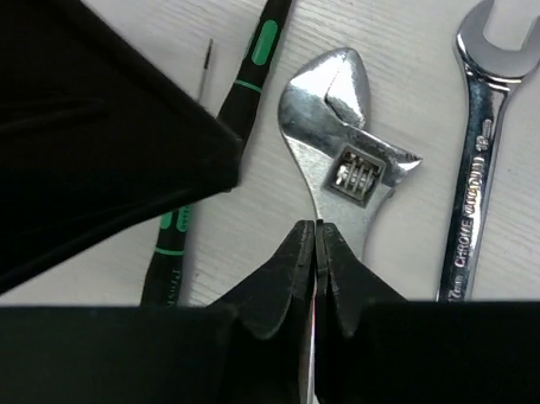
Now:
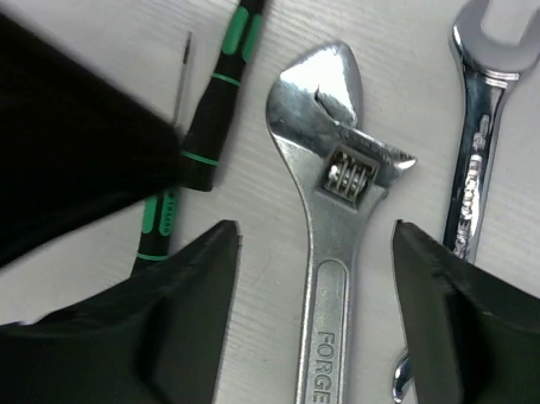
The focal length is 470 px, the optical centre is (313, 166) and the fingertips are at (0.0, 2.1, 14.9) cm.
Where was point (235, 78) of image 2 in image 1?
[257, 85]
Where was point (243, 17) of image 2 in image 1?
[273, 30]
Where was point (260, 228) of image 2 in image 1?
[272, 225]
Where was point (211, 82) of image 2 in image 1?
[233, 88]
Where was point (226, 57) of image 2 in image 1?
[251, 66]
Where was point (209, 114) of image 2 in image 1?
[231, 118]
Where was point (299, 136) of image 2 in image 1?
[309, 137]
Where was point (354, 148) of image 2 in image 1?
[361, 149]
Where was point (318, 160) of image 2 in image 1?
[327, 160]
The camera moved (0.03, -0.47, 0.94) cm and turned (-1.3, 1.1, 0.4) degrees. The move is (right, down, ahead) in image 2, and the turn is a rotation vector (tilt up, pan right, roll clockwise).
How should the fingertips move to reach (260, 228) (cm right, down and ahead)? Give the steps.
Same point in image 1: (272, 225)
Lens distortion: small
With the camera's turn undone = (272, 225) rotated by (1.3, -1.1, -0.4) degrees = (263, 215)
Parallax in y = 215 - 228 = -13 px
Pixels from centre = 215 - 166 = 49 px
Depth = (focal length * move down - pixels from centre * move ahead) / parallax = (470 * (-0.47) - 49 * 0.94) / (-13) = (-220.9 - 46.06) / (-13) = -266.96 / (-13) = 20.5 cm
Right of the camera = (x - centre x) * depth / focal length = (260 - 313) * 20.5 / 470 = -2.3 cm
Down from the camera = (y - centre y) * depth / focal length = (228 - 166) * 20.5 / 470 = 2.7 cm
Offset = (right, down, depth) - fingertips = (-2.3, 2.7, 20.5) - (0.0, 2.1, 14.9) = (-2.3, 0.6, 5.6) cm
Between the fingers? no
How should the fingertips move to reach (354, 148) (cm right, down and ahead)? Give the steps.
Same point in image 1: (361, 149)
Lens distortion: small
With the camera's turn undone = (361, 149) rotated by (1.3, -1.1, -0.4) degrees = (352, 138)
Parallax in y = 138 - 148 = -10 px
Pixels from centre = 138 - 166 = -28 px
Depth = (focal length * move down - pixels from centre * move ahead) / parallax = (470 * (-0.47) - (-28) * 0.94) / (-10) = (-220.9 - (-26.32)) / (-10) = -194.58 / (-10) = 19.5 cm
Right of the camera = (x - centre x) * depth / focal length = (354 - 313) * 19.5 / 470 = 1.7 cm
Down from the camera = (y - centre y) * depth / focal length = (148 - 166) * 19.5 / 470 = -0.7 cm
Offset = (right, down, depth) - fingertips = (1.7, -0.7, 19.5) - (0.0, 2.1, 14.9) = (1.7, -2.8, 4.6) cm
Between the fingers? no
